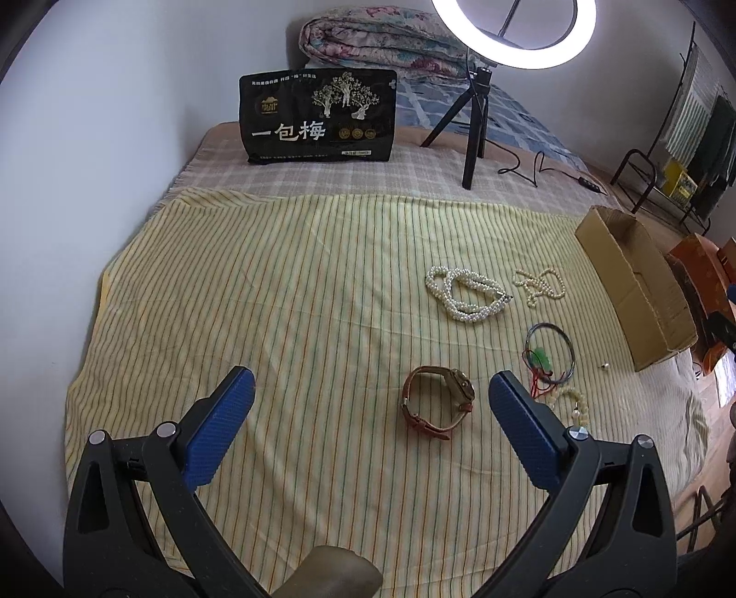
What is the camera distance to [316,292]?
0.879 feet

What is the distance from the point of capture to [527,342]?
25.4 cm

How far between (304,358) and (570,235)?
434 millimetres

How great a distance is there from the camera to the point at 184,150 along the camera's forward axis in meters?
0.380

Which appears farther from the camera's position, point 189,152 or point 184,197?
point 189,152

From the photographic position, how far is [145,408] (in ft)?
0.592

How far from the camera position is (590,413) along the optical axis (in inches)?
8.35

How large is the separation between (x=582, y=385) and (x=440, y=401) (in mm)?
172

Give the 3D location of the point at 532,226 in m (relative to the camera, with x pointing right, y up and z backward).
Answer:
(0.243, 0.096, -0.363)

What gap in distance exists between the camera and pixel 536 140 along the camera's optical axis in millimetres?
670

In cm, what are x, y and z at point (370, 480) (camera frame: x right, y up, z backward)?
(0.1, -14.3, -18.0)

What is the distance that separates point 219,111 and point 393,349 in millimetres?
599

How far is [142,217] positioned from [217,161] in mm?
163

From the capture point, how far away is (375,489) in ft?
0.578

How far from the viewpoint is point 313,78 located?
0.318 meters

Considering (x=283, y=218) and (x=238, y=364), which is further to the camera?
(x=283, y=218)

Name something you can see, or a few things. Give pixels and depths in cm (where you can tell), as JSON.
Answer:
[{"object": "thin bead necklace", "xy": [541, 285]}, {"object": "brown leather watch", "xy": [437, 403], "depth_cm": 21.9}, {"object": "green pendant", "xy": [541, 359], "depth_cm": 24.3}, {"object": "yellow striped cloth", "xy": [275, 285], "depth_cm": 26.6}, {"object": "cream bead bracelet", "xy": [580, 405]}, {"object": "black snack bag", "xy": [318, 122], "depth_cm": 36.4}]

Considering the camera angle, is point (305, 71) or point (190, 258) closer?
point (190, 258)
